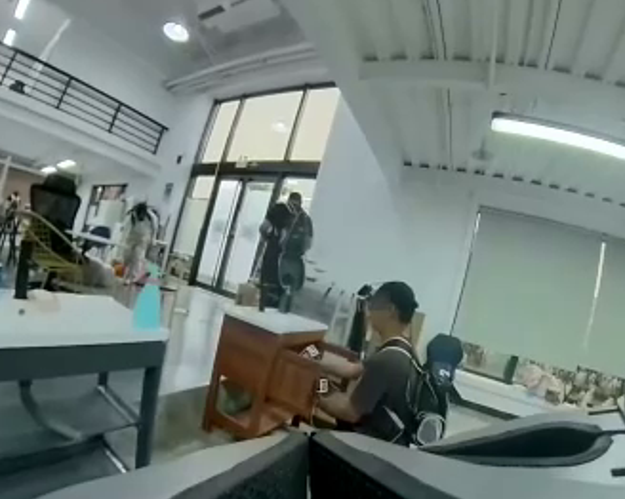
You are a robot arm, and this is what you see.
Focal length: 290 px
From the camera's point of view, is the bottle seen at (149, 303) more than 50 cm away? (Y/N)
Y.
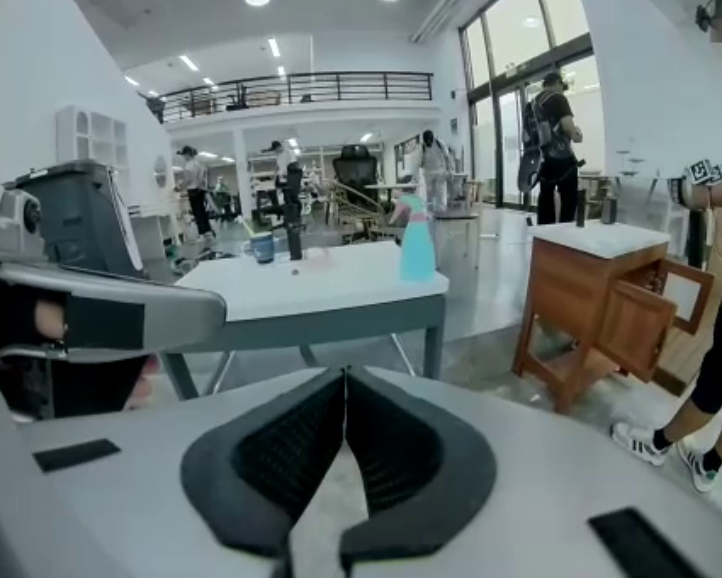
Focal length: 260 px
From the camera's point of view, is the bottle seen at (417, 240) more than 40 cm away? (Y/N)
Y.
